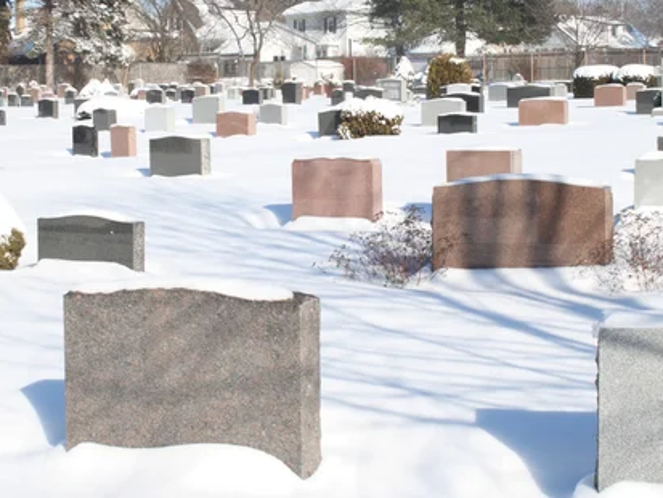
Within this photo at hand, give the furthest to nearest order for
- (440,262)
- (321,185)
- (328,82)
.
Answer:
(328,82), (321,185), (440,262)

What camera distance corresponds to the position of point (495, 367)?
8015 millimetres

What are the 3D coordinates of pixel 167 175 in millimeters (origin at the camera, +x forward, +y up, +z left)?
(22621, 1290, 2892)

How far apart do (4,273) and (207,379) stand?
641 centimetres

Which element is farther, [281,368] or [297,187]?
[297,187]

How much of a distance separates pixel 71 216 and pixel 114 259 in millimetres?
651

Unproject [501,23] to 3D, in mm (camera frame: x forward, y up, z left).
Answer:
(63747, 11206, -8454)

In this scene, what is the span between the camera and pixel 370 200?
1563cm

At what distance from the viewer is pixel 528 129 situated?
2995cm

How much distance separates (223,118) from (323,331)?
22939 mm

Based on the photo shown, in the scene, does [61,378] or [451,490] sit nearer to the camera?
[451,490]

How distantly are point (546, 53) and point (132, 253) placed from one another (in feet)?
172

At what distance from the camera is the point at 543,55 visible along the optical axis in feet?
203

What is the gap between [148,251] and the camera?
14229mm

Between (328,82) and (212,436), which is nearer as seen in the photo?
(212,436)

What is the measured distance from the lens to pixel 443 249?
12.0 m

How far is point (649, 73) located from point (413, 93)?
9.94 m

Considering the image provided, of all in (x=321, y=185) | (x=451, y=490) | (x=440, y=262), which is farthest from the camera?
(x=321, y=185)

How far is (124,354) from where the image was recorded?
19.4ft

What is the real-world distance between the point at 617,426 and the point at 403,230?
8505 millimetres

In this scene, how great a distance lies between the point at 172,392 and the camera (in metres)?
5.88

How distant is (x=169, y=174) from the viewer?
22606mm

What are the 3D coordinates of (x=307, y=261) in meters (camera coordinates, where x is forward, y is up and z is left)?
(13.51, -0.13, 0.25)
